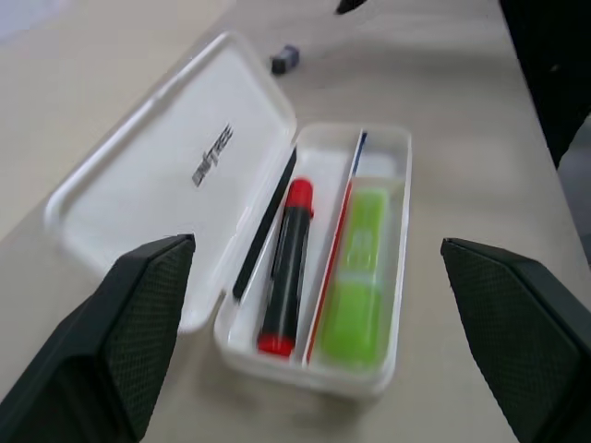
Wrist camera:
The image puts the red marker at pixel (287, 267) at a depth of twenty centimetres.
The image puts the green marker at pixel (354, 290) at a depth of nineteen centimetres.
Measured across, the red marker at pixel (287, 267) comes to two centimetres.
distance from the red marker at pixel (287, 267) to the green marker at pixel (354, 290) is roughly four centimetres
